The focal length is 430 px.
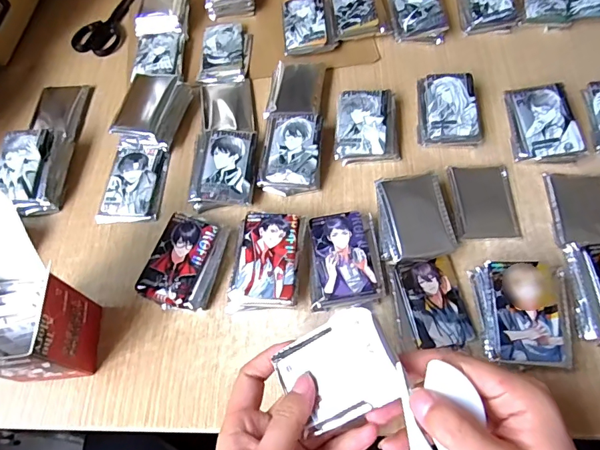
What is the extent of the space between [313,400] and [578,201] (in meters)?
0.348

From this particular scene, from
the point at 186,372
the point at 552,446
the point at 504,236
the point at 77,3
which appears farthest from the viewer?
the point at 77,3

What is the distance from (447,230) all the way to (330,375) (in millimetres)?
198

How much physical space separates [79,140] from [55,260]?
0.160 metres

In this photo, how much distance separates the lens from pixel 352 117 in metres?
0.484

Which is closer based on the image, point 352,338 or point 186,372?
point 352,338

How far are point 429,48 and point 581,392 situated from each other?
0.436 meters

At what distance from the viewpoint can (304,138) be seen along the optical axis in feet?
1.541

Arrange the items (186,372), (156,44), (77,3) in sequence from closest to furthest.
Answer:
(186,372)
(156,44)
(77,3)

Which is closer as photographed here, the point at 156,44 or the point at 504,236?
the point at 504,236

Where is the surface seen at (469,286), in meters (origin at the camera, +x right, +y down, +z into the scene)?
(0.164, 0.060, 0.412)

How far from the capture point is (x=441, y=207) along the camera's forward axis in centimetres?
42.6

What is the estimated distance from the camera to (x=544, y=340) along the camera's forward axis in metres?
0.356

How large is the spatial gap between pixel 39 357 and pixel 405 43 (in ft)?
1.789

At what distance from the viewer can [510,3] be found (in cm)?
54.6

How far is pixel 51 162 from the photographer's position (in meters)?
0.471

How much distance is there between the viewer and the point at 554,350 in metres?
0.354

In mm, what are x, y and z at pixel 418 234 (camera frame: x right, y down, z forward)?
(119, 10, 426)

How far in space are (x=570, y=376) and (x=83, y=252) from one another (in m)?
0.482

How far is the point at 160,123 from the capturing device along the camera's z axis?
488 millimetres

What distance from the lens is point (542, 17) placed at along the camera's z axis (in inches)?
22.03

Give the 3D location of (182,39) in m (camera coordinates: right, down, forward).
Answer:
(-0.159, -0.252, 0.577)
